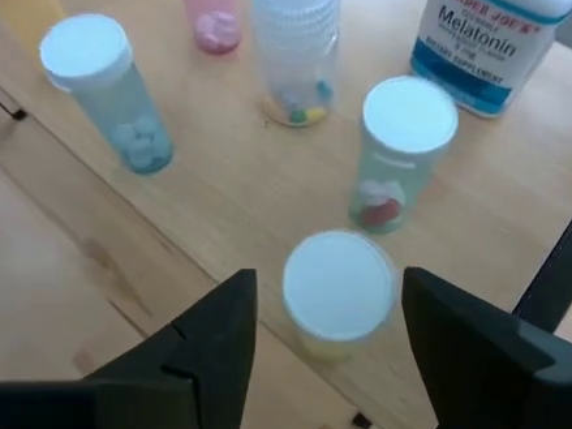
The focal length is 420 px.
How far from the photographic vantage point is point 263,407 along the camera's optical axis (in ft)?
0.90

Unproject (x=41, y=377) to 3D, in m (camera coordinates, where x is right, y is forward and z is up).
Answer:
(-0.167, 0.292, -0.111)

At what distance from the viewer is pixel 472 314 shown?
0.08m

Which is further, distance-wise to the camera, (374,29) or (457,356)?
(374,29)

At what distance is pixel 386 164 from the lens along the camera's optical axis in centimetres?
11.9

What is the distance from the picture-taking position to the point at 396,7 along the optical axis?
22.0 centimetres

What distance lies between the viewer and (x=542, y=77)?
0.20m

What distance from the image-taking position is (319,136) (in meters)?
0.19

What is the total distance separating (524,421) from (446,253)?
4.16 inches

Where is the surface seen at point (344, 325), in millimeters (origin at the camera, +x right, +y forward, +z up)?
(13, 94, -25)

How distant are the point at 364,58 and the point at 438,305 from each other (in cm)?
15.2

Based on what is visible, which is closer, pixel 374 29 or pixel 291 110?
pixel 291 110

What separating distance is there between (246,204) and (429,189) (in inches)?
2.99

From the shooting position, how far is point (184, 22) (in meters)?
0.22

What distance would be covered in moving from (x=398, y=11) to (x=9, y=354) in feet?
1.09

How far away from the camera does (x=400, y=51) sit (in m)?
0.21

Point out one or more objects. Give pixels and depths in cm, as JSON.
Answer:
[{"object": "white-capped yellowish bottle", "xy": [336, 295], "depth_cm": 9.7}, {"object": "green-tinted bottle", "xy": [400, 154], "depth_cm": 11.3}, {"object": "white Melatonin bottle", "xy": [493, 42], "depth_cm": 15.5}]

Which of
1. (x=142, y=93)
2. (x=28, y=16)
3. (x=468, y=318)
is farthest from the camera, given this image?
(x=28, y=16)
